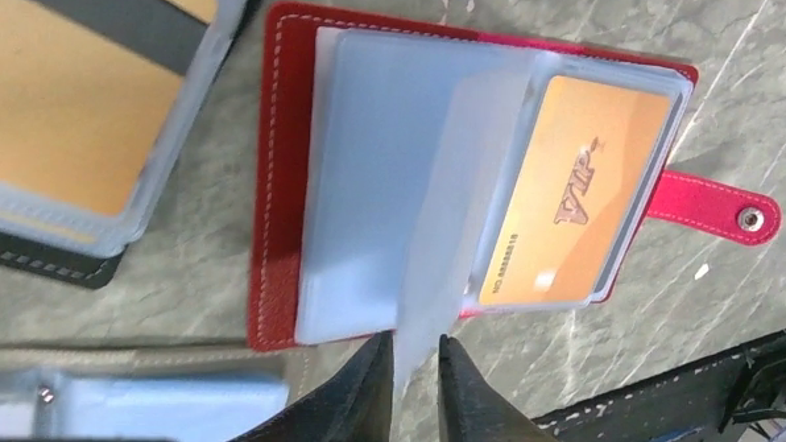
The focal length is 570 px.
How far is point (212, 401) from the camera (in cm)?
17.4
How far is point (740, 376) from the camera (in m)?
0.398
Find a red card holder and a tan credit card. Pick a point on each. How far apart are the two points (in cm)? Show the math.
Red card holder: pixel (694, 202), depth ≈ 23.9 cm
Tan credit card: pixel (602, 120), depth ≈ 19.1 cm
Offset across the image ≈ 5.7 cm
Depth offset = 23.9 - 19.1 = 4.8 cm
Total distance = sqrt(offset across the image^2 + depth offset^2) = sqrt(5.7^2 + 4.8^2) = 7.5 cm
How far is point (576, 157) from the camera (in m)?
0.195
